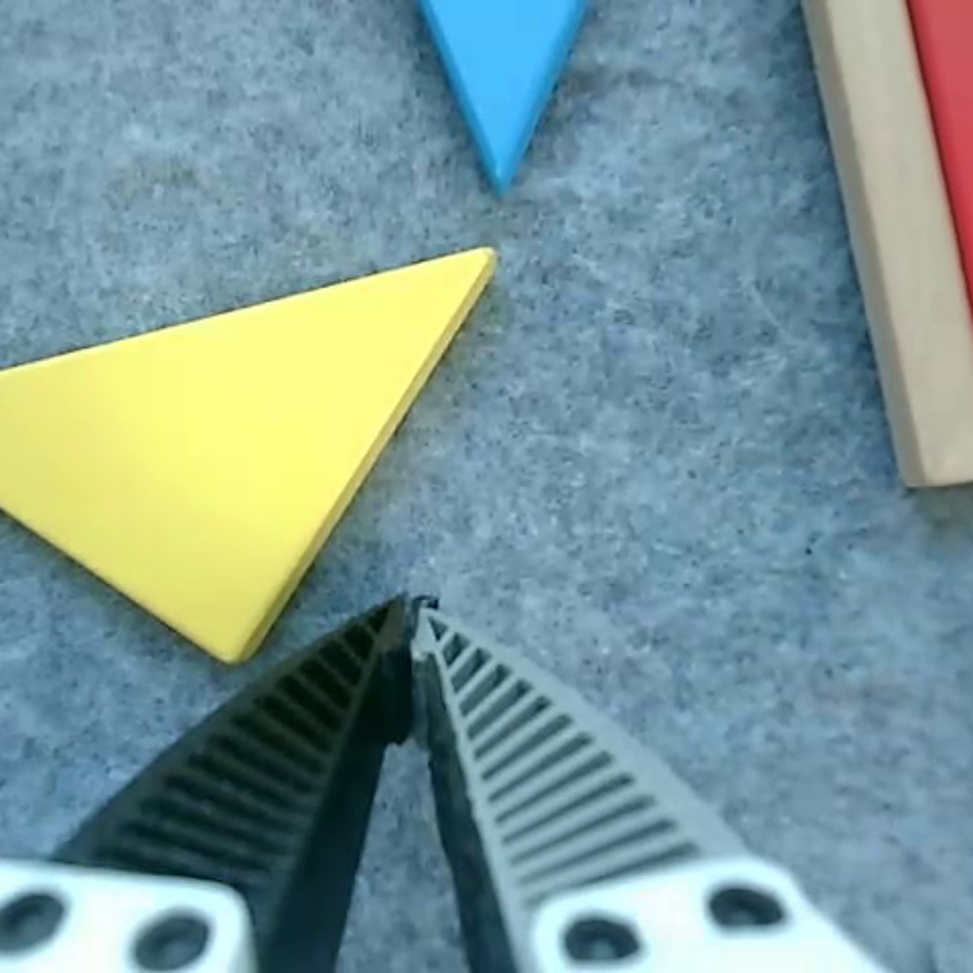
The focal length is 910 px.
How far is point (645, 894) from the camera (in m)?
0.07
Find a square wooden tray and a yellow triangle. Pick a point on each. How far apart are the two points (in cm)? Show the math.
Square wooden tray: pixel (880, 305), depth ≈ 11.7 cm
Yellow triangle: pixel (199, 457), depth ≈ 12.4 cm
Offset in the image plane ≈ 9.1 cm
Depth offset = 12.4 − 11.7 = 0.7 cm
Total distance = √(offset in the image plane² + depth offset²) = √(9.1² + 0.7²) = 9.1 cm
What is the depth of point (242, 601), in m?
0.12
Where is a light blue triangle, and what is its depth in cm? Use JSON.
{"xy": [503, 63], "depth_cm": 12.3}
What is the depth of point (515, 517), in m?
0.13
